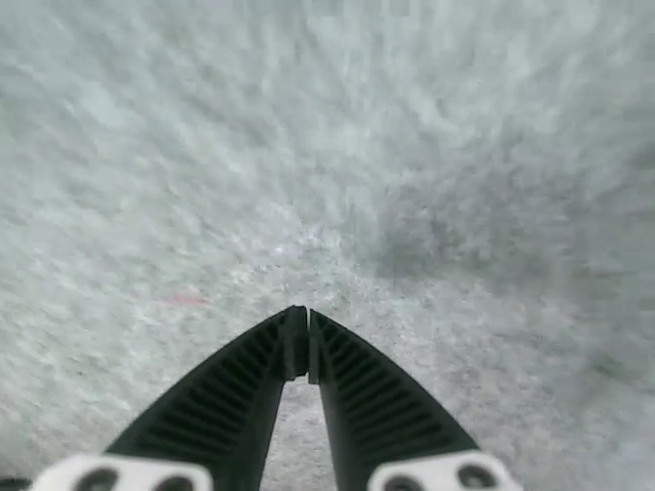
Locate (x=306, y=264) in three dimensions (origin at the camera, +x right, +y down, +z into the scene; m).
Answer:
(-0.010, 0.006, 0.146)

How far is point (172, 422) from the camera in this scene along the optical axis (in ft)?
0.28

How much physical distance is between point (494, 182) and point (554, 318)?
53 millimetres

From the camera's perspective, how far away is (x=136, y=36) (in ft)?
0.38

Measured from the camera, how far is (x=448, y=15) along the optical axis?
0.10 metres

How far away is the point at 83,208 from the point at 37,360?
0.08 metres

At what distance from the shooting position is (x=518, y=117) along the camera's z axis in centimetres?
11.5

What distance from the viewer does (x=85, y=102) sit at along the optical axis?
126 millimetres

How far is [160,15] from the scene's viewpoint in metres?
0.11

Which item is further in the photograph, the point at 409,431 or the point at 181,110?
the point at 181,110

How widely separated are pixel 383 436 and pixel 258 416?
2.7cm

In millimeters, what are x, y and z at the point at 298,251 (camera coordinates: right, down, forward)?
(-12, 2, 144)

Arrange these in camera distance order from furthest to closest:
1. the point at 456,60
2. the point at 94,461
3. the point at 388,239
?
the point at 388,239 > the point at 456,60 > the point at 94,461

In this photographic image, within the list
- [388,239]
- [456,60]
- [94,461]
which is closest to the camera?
[94,461]

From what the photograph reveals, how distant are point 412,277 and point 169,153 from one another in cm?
8.1

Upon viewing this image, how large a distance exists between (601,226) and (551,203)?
1.7 cm

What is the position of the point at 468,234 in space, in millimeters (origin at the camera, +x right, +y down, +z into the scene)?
(38, -3, 135)

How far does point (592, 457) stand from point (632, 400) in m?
0.03

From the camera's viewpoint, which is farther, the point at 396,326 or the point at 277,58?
the point at 396,326

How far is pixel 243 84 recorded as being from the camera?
11.9 cm

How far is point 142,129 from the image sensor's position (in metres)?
0.13

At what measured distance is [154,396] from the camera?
0.19 m

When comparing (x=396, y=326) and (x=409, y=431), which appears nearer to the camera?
(x=409, y=431)
